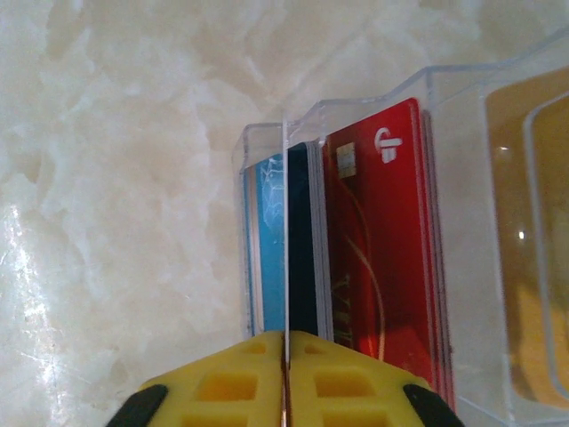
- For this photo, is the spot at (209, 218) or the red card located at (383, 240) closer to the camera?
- The red card located at (383, 240) is closest.
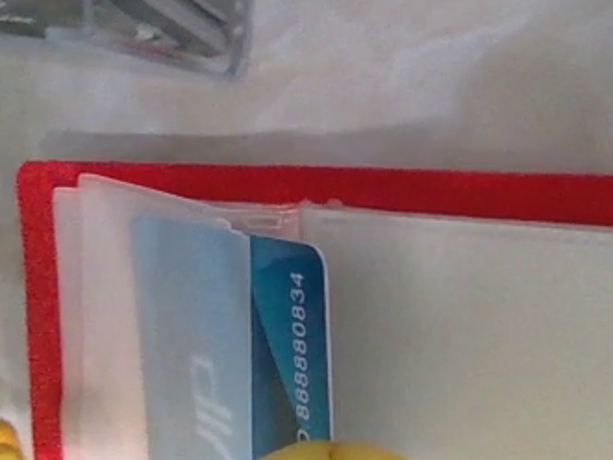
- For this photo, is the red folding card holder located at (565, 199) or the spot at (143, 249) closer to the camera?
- The red folding card holder located at (565, 199) is closest.
